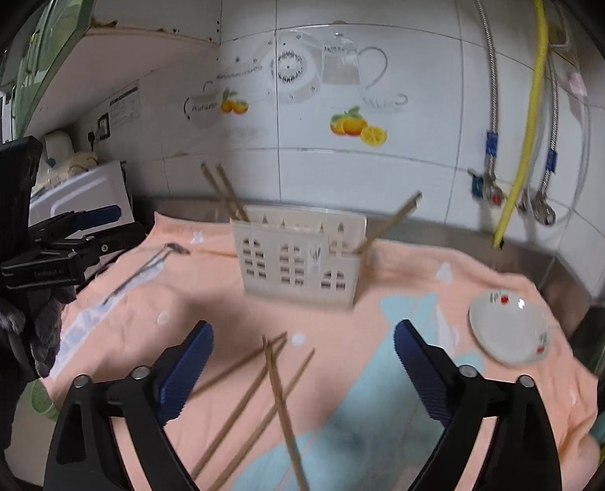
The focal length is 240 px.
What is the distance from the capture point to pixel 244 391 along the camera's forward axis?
0.253 meters

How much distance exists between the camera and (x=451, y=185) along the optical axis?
364 mm

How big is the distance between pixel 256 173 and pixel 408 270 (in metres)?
0.358

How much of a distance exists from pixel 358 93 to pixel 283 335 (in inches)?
16.00

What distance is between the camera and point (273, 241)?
33.2cm

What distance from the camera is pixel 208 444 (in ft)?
0.606

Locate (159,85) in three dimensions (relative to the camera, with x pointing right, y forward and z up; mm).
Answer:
(-348, 416, 398)

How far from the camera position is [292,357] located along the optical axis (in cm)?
30.0

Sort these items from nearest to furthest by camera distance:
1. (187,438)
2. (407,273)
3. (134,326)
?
(187,438), (134,326), (407,273)

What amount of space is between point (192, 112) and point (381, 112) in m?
0.391

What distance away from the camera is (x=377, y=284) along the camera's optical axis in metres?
0.430

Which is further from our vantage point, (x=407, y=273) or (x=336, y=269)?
(x=407, y=273)

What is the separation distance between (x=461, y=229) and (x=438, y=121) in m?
0.202

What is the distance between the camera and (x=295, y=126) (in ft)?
1.324

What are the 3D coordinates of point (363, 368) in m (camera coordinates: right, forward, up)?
(0.082, 0.282, -0.162)

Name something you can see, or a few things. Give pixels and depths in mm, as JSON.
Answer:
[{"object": "white utensil holder", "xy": [299, 260], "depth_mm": 338}]

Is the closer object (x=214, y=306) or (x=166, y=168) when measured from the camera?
(x=214, y=306)

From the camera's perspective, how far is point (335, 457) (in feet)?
0.587
